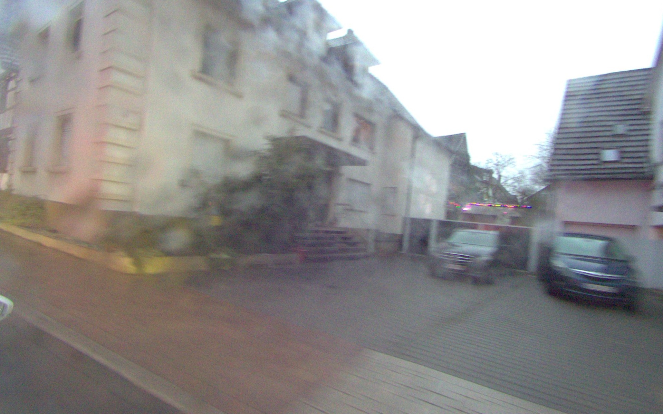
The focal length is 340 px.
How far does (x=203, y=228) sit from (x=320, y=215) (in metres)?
6.98

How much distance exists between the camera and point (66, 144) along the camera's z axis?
8893 mm

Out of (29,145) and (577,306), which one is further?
(29,145)

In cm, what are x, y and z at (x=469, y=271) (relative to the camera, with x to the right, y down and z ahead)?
(365, 142, 914)

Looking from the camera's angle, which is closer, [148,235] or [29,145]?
[148,235]

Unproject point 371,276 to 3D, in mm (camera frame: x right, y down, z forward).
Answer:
(971, 1477, 8619)

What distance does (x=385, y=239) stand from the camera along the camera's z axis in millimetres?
14702

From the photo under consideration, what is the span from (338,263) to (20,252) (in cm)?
806

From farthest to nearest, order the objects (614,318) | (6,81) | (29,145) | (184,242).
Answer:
(6,81)
(29,145)
(614,318)
(184,242)

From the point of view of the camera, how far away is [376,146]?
1604 centimetres

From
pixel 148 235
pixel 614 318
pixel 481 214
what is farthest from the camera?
pixel 481 214

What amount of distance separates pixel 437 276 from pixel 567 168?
8612mm

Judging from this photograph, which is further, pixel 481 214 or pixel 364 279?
pixel 481 214

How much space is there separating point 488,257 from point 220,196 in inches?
279

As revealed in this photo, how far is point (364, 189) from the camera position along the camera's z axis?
1561 cm

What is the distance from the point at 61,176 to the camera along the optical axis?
330 inches

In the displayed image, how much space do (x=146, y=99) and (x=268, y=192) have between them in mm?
3287

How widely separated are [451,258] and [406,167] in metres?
7.36

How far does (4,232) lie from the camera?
860 centimetres

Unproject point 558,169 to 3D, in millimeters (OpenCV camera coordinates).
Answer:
(9282, -1838, 14013)

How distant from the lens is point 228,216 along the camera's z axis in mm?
8159

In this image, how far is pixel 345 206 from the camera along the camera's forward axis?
561 inches

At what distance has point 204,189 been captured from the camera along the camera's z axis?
7337 mm
